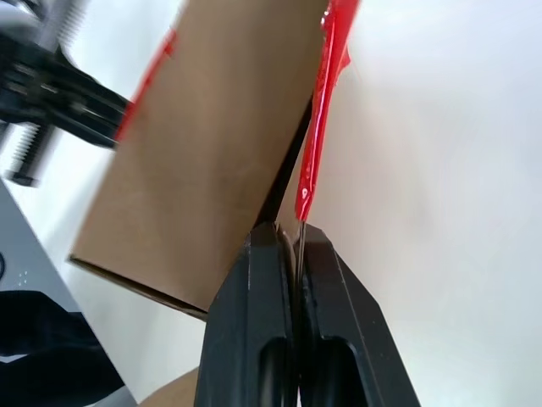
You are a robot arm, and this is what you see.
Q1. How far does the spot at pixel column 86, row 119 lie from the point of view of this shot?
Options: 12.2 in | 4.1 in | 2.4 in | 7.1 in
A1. 7.1 in

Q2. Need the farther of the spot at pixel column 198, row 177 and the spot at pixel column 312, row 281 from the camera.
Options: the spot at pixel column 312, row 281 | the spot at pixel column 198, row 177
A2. the spot at pixel column 198, row 177

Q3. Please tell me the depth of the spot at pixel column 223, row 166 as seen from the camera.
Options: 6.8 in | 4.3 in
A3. 4.3 in

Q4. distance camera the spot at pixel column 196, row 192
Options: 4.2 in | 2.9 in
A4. 4.2 in

